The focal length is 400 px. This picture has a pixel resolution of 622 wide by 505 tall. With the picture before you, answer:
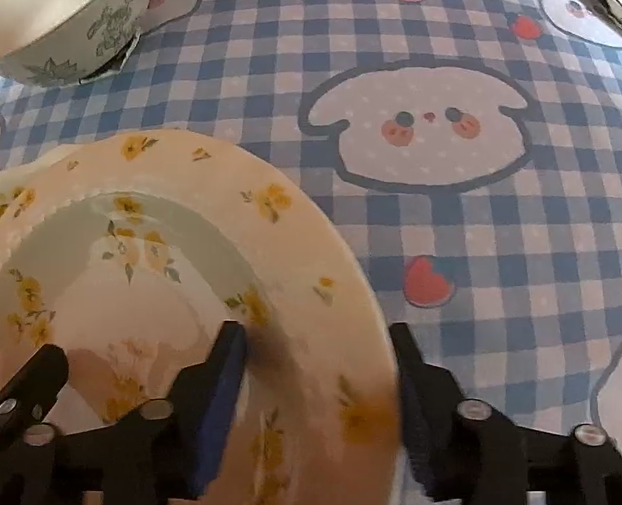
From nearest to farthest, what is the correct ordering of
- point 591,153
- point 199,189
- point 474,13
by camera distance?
point 199,189 < point 591,153 < point 474,13

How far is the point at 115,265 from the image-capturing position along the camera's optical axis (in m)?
0.14

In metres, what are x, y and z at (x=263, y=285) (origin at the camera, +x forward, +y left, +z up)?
(0.111, 0.013, -0.009)

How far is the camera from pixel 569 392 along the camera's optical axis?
14.4 cm

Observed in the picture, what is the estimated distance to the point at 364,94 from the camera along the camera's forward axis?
187 millimetres

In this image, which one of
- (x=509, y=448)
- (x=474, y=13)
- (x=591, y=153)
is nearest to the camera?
(x=509, y=448)

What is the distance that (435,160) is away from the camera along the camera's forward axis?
0.17 metres

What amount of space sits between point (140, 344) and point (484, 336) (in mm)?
137

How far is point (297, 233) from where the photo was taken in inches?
4.45

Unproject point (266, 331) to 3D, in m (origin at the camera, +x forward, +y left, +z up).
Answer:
(0.114, 0.013, -0.023)

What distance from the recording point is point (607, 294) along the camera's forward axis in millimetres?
153

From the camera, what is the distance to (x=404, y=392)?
0.09 m

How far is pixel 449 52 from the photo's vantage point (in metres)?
0.19

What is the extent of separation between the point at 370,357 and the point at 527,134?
0.15m

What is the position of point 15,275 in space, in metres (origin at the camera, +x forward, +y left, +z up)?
(0.136, 0.125, -0.011)

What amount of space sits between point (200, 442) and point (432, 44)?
216 mm

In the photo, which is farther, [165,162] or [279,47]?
[279,47]

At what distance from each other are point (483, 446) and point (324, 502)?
0.163 ft

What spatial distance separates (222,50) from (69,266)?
0.466 ft

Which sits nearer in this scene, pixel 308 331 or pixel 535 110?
pixel 308 331

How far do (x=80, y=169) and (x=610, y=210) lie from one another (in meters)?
0.25

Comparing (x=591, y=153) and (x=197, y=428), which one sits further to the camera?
(x=591, y=153)

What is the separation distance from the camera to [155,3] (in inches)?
8.66
